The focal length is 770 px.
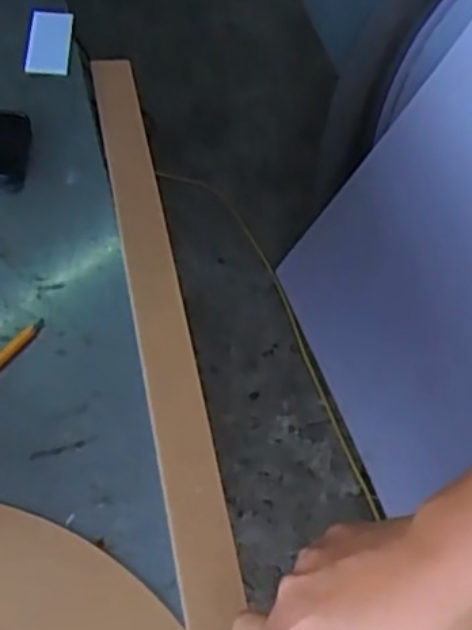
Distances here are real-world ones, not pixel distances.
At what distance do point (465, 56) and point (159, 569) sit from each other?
933mm

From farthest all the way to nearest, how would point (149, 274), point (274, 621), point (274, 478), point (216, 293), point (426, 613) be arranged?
point (216, 293) → point (274, 478) → point (149, 274) → point (274, 621) → point (426, 613)

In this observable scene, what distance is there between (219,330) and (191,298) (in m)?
0.088

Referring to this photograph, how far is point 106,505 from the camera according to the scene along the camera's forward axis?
51.1 cm

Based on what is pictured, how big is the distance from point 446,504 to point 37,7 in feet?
2.122

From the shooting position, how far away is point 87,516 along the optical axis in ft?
1.657

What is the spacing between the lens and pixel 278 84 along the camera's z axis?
190.1 cm

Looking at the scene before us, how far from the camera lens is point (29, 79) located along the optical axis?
0.724 m

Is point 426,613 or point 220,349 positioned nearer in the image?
point 426,613

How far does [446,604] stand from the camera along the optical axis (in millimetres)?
349

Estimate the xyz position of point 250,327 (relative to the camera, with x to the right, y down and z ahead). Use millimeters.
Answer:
(27, 24, 1464)

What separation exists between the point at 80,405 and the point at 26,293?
4.09 inches

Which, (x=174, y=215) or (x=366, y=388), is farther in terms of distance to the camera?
(x=174, y=215)

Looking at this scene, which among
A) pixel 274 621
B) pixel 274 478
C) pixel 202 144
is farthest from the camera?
pixel 202 144

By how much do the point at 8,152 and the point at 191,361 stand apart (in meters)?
0.260

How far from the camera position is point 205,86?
184.8 cm

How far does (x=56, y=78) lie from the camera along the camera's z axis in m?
0.725

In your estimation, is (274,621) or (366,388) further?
(366,388)

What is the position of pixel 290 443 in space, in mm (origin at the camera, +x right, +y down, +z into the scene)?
(96, 223, 1358)

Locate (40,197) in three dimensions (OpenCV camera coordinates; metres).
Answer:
(-0.166, -0.100, 0.652)

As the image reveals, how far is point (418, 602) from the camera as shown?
353 mm

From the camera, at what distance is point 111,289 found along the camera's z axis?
59.3 centimetres

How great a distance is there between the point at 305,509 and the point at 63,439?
835 mm
